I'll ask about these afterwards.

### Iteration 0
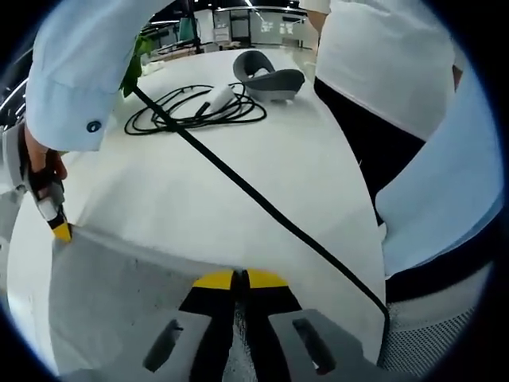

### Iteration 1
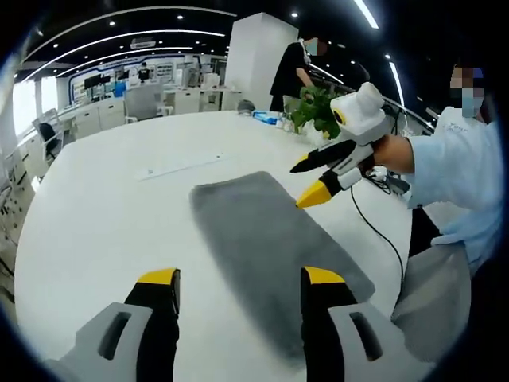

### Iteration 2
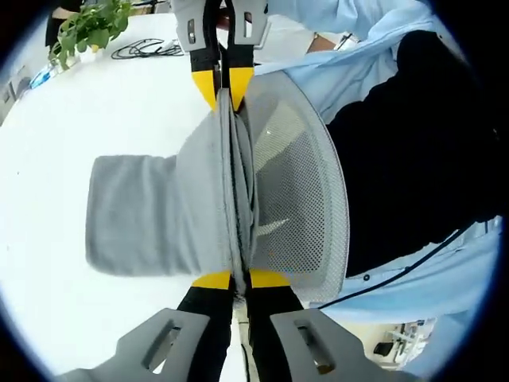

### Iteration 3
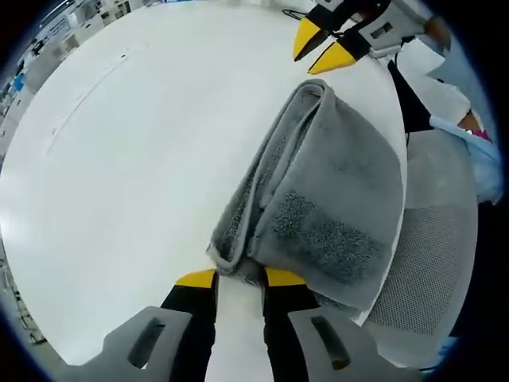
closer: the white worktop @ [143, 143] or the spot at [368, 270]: The spot at [368, 270]
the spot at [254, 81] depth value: 18.3cm
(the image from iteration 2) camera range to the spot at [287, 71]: 27.0cm
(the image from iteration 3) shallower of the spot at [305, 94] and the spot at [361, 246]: The spot at [361, 246]
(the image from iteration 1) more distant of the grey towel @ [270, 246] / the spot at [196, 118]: The spot at [196, 118]
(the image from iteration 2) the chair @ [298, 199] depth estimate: 24.8cm
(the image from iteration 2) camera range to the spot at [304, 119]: 26.3cm
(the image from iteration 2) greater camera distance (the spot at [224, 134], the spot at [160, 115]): The spot at [160, 115]
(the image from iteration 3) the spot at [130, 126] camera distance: 14.7cm
